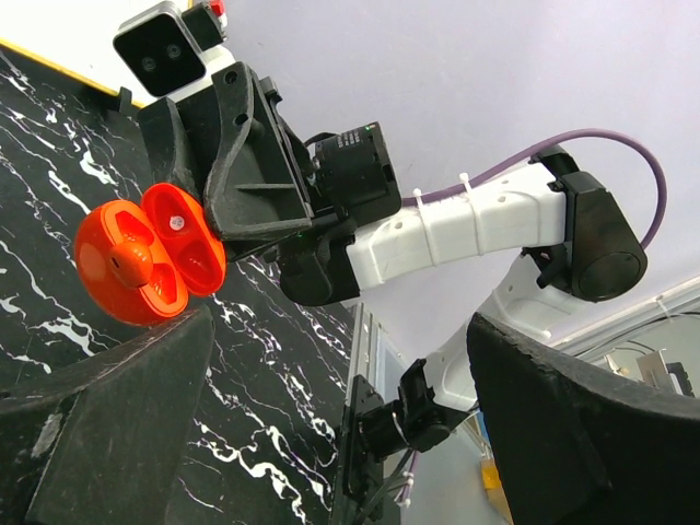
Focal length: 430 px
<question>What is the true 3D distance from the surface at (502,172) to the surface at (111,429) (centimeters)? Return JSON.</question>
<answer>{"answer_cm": 35.6}</answer>
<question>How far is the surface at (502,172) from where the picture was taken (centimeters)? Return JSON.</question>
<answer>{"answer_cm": 36.9}</answer>
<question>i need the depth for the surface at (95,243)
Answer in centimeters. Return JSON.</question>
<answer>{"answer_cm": 15.2}</answer>
